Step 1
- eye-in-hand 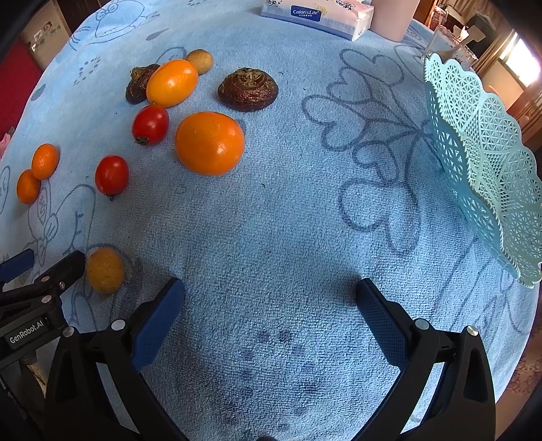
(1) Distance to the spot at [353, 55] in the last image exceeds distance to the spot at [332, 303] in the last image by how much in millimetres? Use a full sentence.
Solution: The depth gap between the spot at [332, 303] in the last image and the farther spot at [353, 55] in the last image is 45 mm.
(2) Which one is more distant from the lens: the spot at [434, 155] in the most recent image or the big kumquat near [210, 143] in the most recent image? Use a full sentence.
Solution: Comparing the spot at [434, 155] in the most recent image with the big kumquat near [210, 143] in the most recent image, the object at greater depth is the spot at [434, 155] in the most recent image.
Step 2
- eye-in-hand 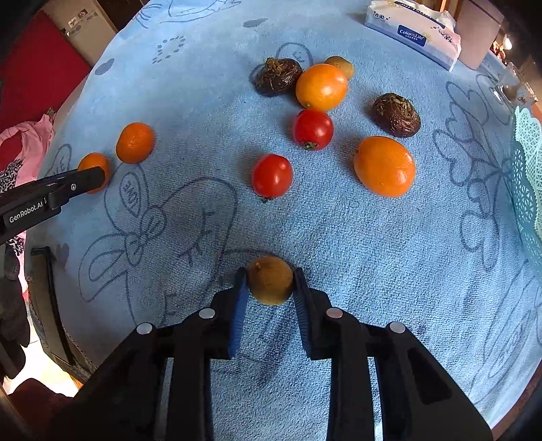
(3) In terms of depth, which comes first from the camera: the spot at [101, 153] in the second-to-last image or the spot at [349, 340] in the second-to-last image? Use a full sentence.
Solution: Weighing the spot at [101, 153] in the second-to-last image against the spot at [349, 340] in the second-to-last image for camera distance, the nearer is the spot at [349, 340] in the second-to-last image.
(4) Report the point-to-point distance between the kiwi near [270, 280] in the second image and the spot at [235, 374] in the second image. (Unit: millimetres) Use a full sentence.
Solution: The vector from the kiwi near [270, 280] in the second image to the spot at [235, 374] in the second image has a length of 76 mm.
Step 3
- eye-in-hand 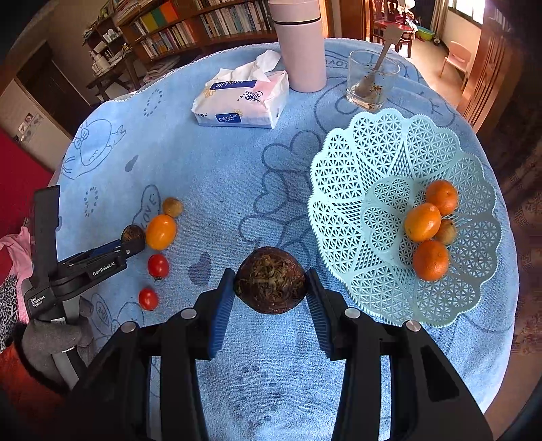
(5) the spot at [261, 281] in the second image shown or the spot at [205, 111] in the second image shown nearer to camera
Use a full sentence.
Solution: Looking at the spot at [261, 281] in the second image shown and the spot at [205, 111] in the second image shown, the camera sits closer to the spot at [261, 281] in the second image shown.
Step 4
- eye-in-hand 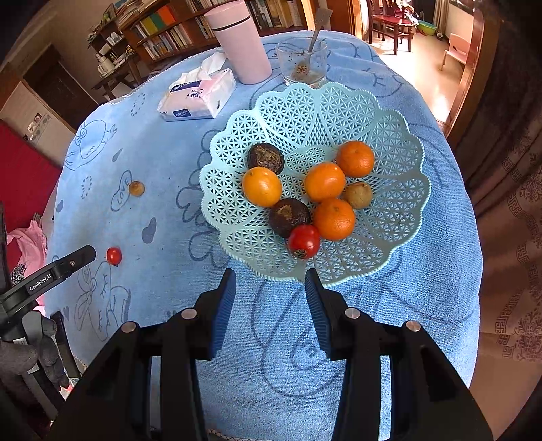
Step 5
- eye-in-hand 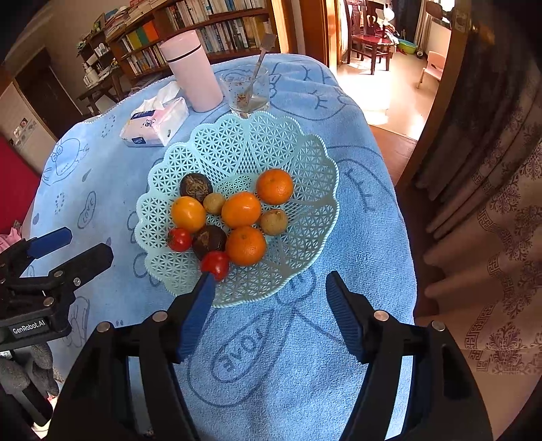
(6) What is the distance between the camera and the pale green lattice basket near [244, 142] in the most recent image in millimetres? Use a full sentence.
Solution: The camera is separated from the pale green lattice basket near [244, 142] in the most recent image by 248 mm.
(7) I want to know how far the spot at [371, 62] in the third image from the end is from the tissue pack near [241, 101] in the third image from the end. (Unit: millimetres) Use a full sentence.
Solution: The distance separating the spot at [371, 62] in the third image from the end and the tissue pack near [241, 101] in the third image from the end is roughly 211 mm.
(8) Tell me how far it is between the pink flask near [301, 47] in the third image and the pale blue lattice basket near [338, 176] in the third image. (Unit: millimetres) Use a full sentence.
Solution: The distance from the pink flask near [301, 47] in the third image to the pale blue lattice basket near [338, 176] in the third image is 190 mm.
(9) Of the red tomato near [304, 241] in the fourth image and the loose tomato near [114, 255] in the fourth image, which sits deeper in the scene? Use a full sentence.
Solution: Seen from the camera, of the red tomato near [304, 241] in the fourth image and the loose tomato near [114, 255] in the fourth image the further one is the loose tomato.
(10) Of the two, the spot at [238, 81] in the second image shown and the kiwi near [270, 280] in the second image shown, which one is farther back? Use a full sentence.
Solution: Of the spot at [238, 81] in the second image shown and the kiwi near [270, 280] in the second image shown, the one farther from the camera is the spot at [238, 81] in the second image shown.
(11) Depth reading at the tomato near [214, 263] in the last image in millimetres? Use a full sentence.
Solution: Seen from the camera, the tomato near [214, 263] in the last image lies at a depth of 179 mm.
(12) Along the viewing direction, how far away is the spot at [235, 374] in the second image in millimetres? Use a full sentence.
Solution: The image puts the spot at [235, 374] in the second image at a depth of 112 mm.
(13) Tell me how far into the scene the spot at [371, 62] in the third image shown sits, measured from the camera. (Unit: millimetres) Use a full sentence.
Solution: The estimated depth of the spot at [371, 62] in the third image shown from the camera is 218 mm.
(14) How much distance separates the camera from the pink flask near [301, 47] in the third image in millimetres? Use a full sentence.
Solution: The scene depth at the pink flask near [301, 47] in the third image is 204 mm.
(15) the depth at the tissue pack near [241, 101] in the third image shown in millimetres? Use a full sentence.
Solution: Looking through the camera, the tissue pack near [241, 101] in the third image shown is about 233 mm away.
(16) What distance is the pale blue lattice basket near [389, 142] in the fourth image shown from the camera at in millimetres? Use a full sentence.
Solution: The camera's distance to the pale blue lattice basket near [389, 142] in the fourth image shown comes out to 178 mm.
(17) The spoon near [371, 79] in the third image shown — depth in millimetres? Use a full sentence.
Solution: From where the picture was taken, the spoon near [371, 79] in the third image shown is about 196 mm away.
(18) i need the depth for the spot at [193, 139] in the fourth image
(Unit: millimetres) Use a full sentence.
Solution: The scene depth at the spot at [193, 139] in the fourth image is 292 mm.
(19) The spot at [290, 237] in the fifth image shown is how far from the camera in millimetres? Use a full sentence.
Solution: The camera is separated from the spot at [290, 237] in the fifth image shown by 205 mm.
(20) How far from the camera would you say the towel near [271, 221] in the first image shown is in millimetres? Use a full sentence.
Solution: The estimated depth of the towel near [271, 221] in the first image shown from the camera is 113 mm.
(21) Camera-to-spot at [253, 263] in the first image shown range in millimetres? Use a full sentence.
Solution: Looking through the camera, the spot at [253, 263] in the first image shown is about 109 mm away.
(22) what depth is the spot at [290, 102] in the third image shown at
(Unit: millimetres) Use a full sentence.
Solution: Along the camera's viewing axis, the spot at [290, 102] in the third image shown is 276 mm out.
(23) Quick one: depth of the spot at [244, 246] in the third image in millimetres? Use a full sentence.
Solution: Judging by eye, the spot at [244, 246] in the third image is 219 mm from the camera.
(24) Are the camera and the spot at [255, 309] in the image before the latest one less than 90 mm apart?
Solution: No.
